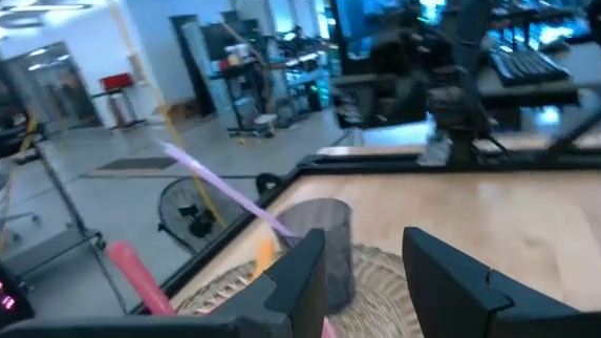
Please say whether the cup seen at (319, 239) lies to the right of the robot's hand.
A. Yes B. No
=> B. No
